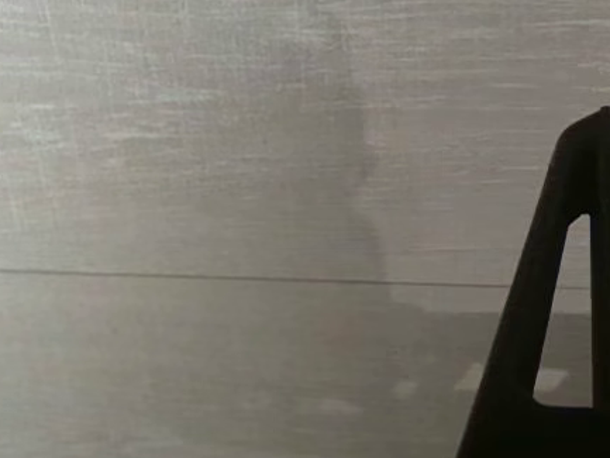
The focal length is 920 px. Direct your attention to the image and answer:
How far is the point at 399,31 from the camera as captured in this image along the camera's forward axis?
1.521 feet

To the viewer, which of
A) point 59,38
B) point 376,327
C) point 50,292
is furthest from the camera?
point 50,292

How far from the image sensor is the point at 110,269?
57.4 cm

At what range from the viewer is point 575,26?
0.438 meters

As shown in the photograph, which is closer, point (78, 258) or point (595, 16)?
point (595, 16)

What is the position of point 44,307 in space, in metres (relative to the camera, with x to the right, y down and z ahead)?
(-0.146, 0.045, 0.599)

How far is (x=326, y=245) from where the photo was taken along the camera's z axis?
20.94 inches

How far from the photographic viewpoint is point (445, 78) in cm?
46.8

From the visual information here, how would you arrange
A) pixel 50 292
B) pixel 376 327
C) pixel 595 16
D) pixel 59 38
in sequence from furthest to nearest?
pixel 50 292
pixel 376 327
pixel 59 38
pixel 595 16

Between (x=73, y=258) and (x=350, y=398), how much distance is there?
17.8cm

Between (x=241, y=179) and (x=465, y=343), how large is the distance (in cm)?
15.7

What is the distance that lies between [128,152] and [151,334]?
117 mm

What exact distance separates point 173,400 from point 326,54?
249 millimetres

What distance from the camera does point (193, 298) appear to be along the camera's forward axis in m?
0.570

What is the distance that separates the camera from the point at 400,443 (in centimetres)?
58.5

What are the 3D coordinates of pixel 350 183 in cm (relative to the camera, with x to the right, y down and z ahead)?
(2.6, -2.5, 51.0)

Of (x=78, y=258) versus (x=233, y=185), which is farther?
(x=78, y=258)

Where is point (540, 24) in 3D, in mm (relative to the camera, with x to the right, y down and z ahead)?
(116, -102, 443)

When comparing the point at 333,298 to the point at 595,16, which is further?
the point at 333,298

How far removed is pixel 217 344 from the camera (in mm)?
582

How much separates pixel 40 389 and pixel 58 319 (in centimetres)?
5.7

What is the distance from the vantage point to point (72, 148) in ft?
1.779

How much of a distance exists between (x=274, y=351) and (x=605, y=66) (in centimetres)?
26.1
